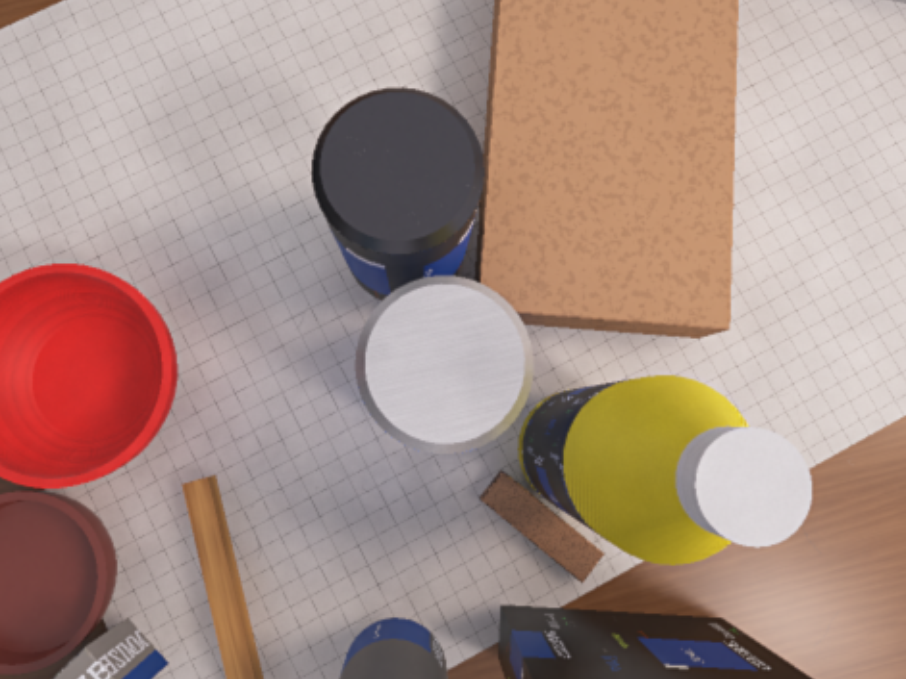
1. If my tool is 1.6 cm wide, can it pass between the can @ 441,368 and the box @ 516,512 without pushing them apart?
yes
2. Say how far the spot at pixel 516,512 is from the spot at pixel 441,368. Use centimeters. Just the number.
13.7
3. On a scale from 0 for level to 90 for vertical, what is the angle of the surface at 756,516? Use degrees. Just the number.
0
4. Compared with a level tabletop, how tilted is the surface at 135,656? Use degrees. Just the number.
90
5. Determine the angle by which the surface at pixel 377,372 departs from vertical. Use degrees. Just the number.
90
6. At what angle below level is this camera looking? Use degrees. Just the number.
83
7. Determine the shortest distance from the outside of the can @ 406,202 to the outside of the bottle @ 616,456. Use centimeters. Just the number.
8.0
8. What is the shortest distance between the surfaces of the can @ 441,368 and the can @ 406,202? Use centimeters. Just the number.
1.0
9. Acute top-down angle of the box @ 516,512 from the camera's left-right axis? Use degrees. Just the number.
39
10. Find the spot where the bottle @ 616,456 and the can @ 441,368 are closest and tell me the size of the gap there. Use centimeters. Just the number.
2.0
